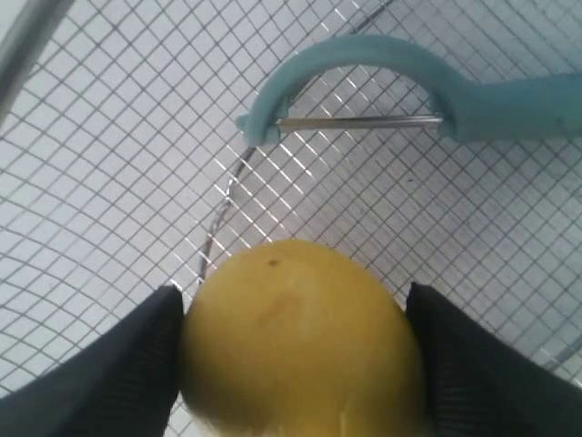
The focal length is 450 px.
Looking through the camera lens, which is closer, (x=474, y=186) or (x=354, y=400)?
(x=354, y=400)

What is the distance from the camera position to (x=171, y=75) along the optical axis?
145 mm

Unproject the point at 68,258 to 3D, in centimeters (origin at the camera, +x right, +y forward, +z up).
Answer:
(-8.3, 16.9, -2.2)

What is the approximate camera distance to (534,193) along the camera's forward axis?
16.0 cm

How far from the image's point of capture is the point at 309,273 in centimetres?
9.7

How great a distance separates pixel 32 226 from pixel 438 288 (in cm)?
15.2

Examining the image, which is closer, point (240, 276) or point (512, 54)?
point (240, 276)

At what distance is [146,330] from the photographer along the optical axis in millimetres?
92

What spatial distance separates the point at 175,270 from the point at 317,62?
0.09 meters

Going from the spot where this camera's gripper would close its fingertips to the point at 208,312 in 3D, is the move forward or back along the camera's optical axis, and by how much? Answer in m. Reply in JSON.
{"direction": "back", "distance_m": 0.021}

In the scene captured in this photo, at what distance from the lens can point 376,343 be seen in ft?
0.29

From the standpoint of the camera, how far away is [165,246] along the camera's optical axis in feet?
0.52

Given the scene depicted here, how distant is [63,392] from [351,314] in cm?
5.3

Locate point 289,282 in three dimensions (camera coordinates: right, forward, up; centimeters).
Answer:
(0.0, 9.5, -1.8)

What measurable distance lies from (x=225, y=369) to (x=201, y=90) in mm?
94

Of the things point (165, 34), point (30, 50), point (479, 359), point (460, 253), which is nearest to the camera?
point (479, 359)

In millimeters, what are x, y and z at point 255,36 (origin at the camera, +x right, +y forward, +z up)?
(-12, 152, 54)

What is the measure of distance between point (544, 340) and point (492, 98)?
0.277ft

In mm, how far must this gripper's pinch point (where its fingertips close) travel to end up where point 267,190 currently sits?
56

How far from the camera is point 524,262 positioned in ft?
0.52

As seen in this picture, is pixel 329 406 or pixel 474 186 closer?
pixel 329 406

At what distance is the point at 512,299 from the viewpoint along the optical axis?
0.16 m

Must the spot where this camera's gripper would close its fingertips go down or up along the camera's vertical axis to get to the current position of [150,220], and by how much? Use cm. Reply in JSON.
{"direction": "up", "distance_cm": 2.4}

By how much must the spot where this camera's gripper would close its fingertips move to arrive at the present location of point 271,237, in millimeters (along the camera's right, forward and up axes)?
(-8, 42, 18)

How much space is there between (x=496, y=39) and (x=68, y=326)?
0.617 feet

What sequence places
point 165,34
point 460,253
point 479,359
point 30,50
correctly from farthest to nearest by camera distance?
1. point 460,253
2. point 165,34
3. point 30,50
4. point 479,359

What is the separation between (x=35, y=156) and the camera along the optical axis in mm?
172
